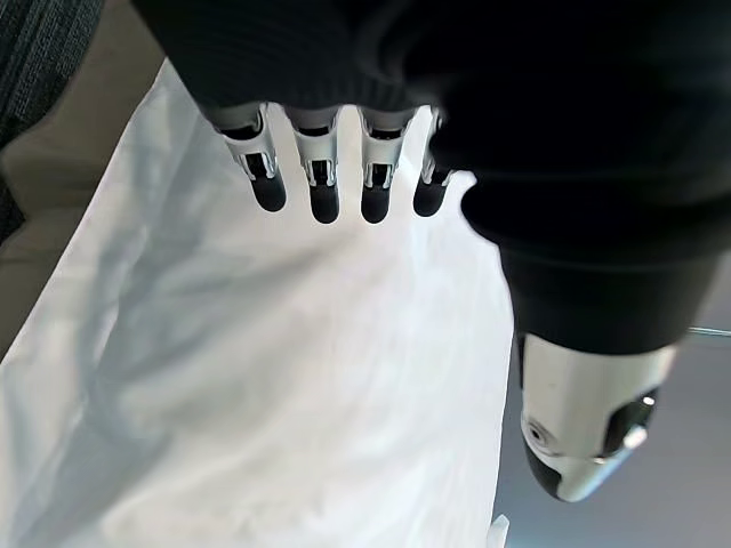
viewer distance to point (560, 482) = 84 mm
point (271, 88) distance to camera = 71 mm
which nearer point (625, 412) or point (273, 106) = point (625, 412)
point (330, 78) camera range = 66 mm
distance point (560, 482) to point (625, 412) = 27 mm
